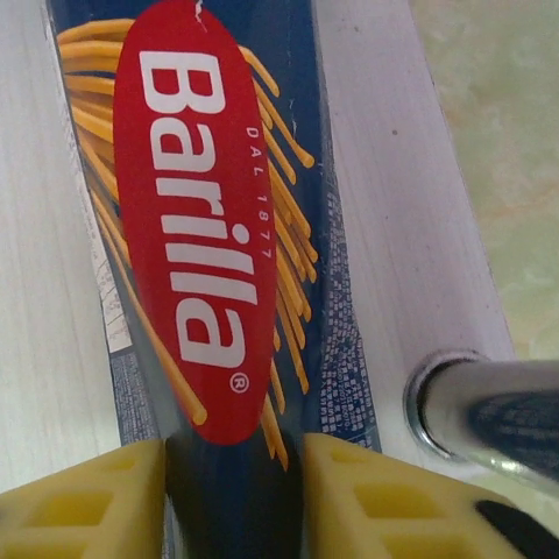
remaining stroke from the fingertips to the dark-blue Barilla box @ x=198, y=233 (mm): 11
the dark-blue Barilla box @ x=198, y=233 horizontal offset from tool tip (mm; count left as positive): +7
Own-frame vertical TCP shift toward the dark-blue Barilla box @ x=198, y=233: up
